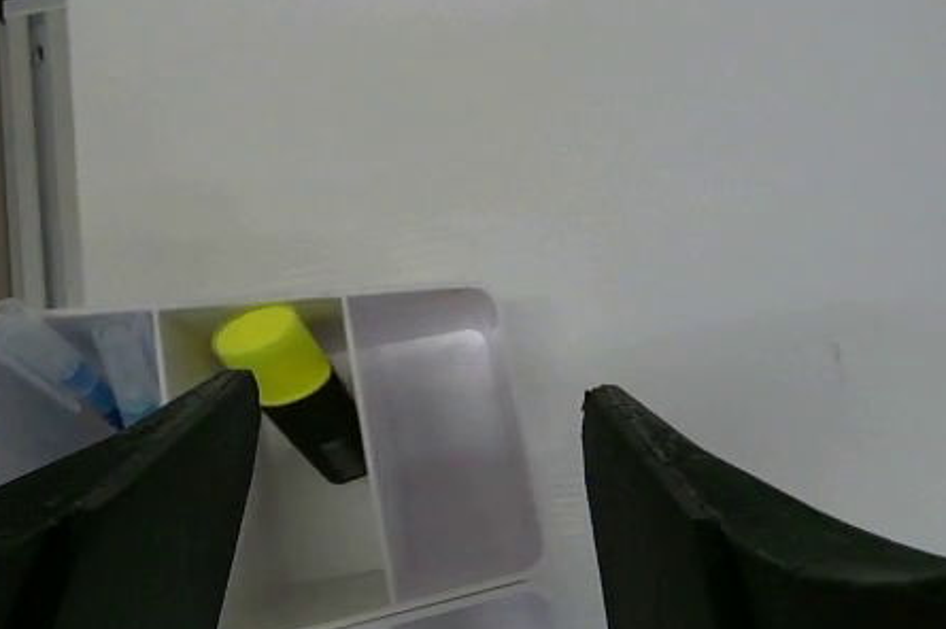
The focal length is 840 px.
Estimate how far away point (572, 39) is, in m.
0.368
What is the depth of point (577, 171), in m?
0.356
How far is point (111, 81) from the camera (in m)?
0.370
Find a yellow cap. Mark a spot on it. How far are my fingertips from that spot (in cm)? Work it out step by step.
Where the fingertips would meet: pixel (414, 398), depth ~ 14.9 cm
Yellow cap: pixel (266, 341), depth ~ 24.4 cm
Forward = object depth - fingertip depth = 24.4 - 14.9 = 9.5 cm
Right of the fingertips ~ -4.7 cm
Down from the fingertips ~ -0.6 cm
Straight-line distance = sqrt(forward**2 + right**2 + down**2) = sqrt(9.5**2 + (-4.7)**2 + (-0.6)**2) = 10.6 cm
